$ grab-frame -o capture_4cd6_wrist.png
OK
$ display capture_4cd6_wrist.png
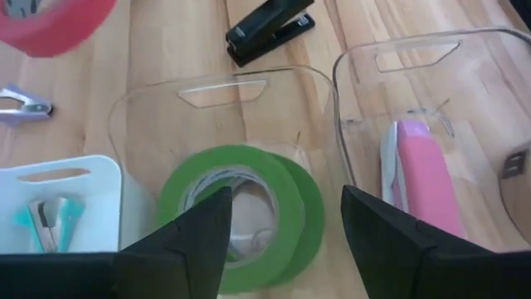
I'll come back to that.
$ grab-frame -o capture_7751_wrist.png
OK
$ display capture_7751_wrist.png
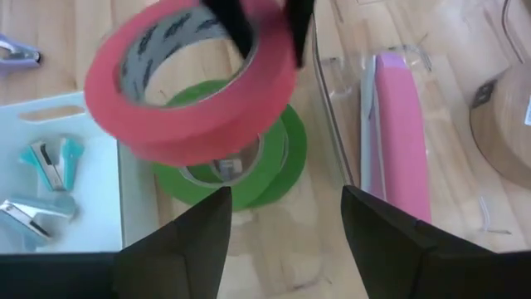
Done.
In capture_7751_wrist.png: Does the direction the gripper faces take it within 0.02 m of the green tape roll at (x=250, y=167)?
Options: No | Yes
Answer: No
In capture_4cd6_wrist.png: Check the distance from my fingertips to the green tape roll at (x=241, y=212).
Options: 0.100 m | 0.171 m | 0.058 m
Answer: 0.171 m
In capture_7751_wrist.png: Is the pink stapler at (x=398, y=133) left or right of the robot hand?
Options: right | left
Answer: right
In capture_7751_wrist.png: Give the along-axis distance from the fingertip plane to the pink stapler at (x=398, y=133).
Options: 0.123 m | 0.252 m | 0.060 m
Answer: 0.123 m
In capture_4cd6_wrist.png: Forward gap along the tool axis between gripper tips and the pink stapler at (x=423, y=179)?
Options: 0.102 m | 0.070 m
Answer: 0.102 m
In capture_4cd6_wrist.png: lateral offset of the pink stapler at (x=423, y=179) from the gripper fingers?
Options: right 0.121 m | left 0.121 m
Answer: right 0.121 m
